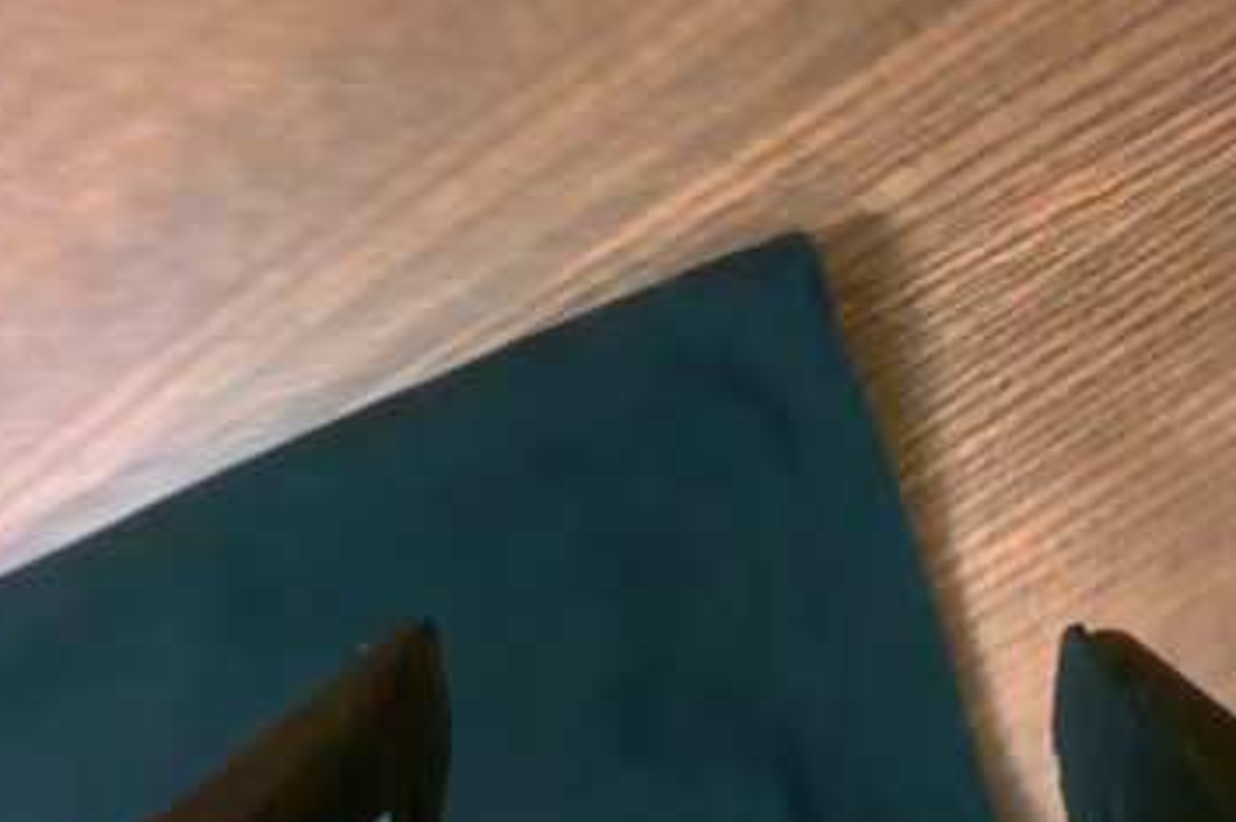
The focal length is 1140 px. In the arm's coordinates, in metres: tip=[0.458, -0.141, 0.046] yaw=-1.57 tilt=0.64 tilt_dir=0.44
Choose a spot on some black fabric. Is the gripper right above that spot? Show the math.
Black fabric: at (614, 505)
Spot straight below the gripper: (909, 585)
Gap right in the image ≈ -0.044 m
Gap up in the image ≈ 0.009 m
Image right, in the arm's axes = (cos(yaw), sin(yaw)) = (cos(-1.57), sin(-1.57)) = (0.001, -1.000)
Image up, in the arm's axes = (-sin(yaw), cos(yaw)) = (1.000, 0.001)
Move = gap right × image right + gap up × image up = -0.044 × (0.001, -1.000) + 0.009 × (1.000, 0.001) = (0.009, 0.044) m
Goal = tip + move = (0.458, -0.141) + (0.009, 0.044) = (0.467, -0.097) m
Distance to move = √(0.009² + 0.044²) = 0.045 m
Lined up (within 0.02 m)? 0.045 ≥ 0.02, so no
